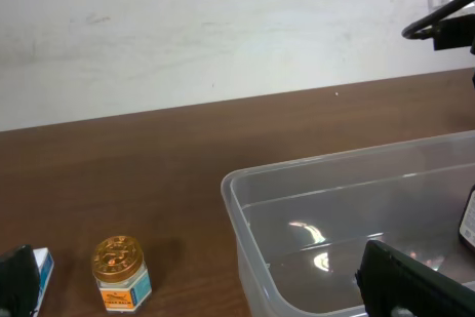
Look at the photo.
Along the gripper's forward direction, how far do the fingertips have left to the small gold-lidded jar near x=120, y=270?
Roughly 10.9 cm.
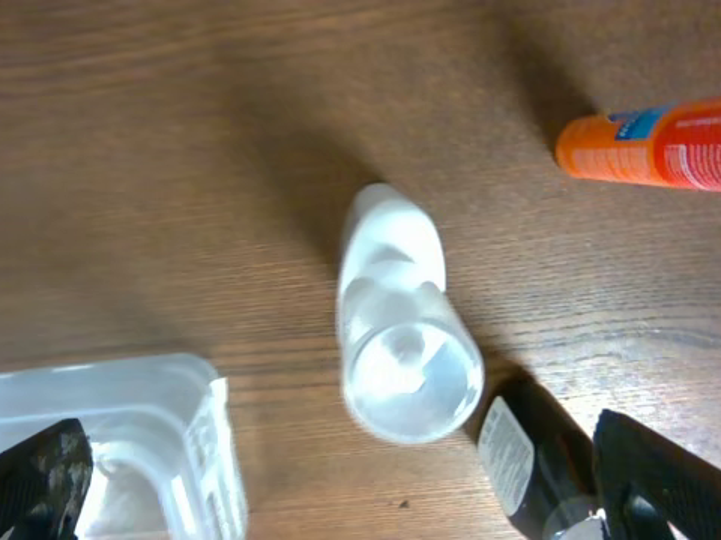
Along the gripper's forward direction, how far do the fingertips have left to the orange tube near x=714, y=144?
Roughly 6.3 cm.
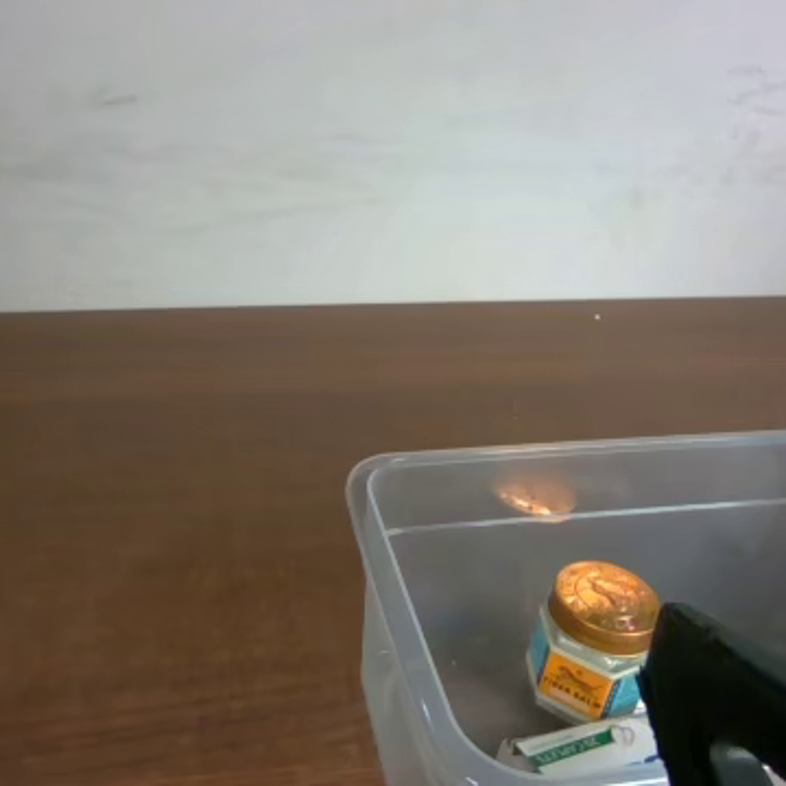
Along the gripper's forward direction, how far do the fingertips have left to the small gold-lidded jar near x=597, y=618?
Roughly 12.3 cm.
